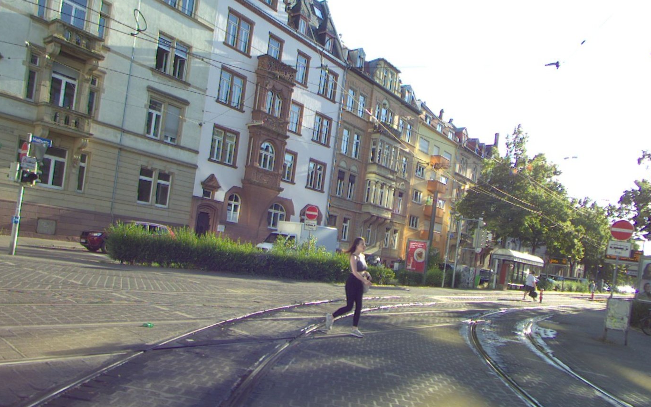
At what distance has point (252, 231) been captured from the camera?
34504mm

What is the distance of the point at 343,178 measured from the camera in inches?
1706

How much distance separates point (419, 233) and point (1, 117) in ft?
141

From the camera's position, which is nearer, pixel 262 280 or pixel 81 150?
pixel 262 280

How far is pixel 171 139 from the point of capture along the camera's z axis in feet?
96.6

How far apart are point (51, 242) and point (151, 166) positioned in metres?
7.41

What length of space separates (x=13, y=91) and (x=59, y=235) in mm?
6957

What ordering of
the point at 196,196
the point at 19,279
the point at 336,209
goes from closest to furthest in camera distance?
1. the point at 19,279
2. the point at 196,196
3. the point at 336,209

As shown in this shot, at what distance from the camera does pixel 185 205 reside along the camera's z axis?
30126mm

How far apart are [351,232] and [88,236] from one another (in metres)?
26.9

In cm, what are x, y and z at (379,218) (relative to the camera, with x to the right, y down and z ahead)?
(535, 147, 4674)

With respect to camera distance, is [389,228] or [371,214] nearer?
[371,214]

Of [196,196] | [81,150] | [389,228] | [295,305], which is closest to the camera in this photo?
[295,305]

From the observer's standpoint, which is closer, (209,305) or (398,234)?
(209,305)

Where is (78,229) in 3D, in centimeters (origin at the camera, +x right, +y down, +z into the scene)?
(-1322, 134, 2469)

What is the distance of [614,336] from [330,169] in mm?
28125

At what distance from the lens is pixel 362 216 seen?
45.2 meters

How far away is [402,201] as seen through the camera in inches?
2042

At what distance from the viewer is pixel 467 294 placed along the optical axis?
26.8 metres

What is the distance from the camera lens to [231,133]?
32897 mm

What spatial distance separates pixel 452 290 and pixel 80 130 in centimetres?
2251

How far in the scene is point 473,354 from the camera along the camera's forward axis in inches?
340

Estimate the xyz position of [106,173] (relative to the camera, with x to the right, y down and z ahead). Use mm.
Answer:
(-12142, -1602, 25892)
